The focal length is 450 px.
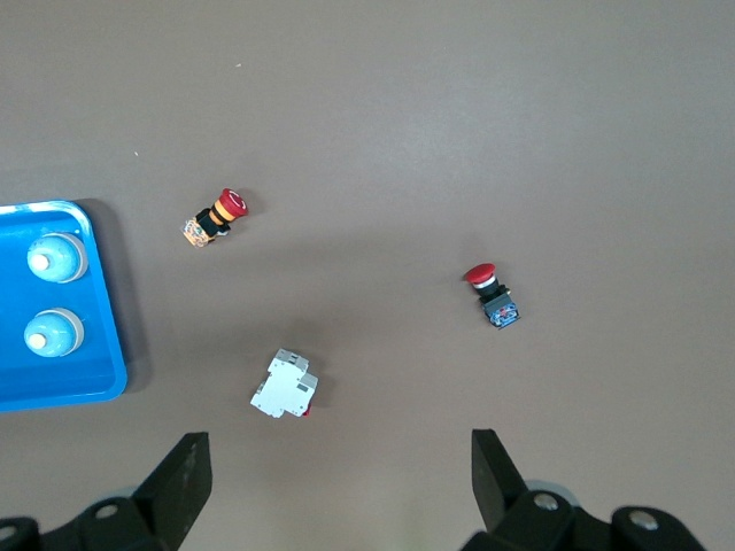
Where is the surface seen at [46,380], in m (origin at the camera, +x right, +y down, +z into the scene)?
(-0.446, 0.143, 0.607)

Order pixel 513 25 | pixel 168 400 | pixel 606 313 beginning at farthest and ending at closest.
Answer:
pixel 168 400 > pixel 606 313 > pixel 513 25

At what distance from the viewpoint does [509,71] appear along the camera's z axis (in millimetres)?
517

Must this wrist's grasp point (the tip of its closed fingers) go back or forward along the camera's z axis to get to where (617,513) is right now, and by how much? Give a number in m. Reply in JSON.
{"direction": "back", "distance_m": 0.065}

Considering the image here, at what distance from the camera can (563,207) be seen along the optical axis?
54.7cm

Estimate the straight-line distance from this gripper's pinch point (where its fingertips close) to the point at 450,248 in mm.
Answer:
424

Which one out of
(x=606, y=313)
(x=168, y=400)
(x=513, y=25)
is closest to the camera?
(x=513, y=25)

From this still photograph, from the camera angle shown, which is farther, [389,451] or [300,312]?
[389,451]

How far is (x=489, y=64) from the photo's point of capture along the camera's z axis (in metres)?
0.516

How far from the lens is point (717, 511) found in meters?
0.628

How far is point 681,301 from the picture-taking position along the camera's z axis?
1.862 feet

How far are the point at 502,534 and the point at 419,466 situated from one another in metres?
0.580

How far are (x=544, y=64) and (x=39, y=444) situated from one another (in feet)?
2.768

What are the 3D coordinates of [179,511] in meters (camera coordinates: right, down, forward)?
(-0.054, 0.066, 0.124)

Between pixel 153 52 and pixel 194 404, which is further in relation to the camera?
pixel 194 404

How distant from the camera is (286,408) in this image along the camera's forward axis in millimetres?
572

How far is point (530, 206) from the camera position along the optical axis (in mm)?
548

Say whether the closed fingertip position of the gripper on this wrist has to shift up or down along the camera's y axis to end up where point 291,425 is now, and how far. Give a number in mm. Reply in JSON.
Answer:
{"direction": "down", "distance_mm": 146}

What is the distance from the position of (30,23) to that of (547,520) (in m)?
0.701

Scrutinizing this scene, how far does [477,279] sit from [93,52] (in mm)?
532

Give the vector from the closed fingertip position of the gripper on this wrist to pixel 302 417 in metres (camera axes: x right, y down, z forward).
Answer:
(-0.083, 0.134, 0.451)

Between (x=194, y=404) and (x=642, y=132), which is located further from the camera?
(x=194, y=404)

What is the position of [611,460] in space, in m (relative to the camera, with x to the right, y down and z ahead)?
(0.338, 0.258, 0.617)

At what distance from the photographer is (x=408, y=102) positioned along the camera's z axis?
526 millimetres

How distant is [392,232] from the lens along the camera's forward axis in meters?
0.559

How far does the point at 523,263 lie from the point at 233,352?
1.303ft

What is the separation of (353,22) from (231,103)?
0.564ft
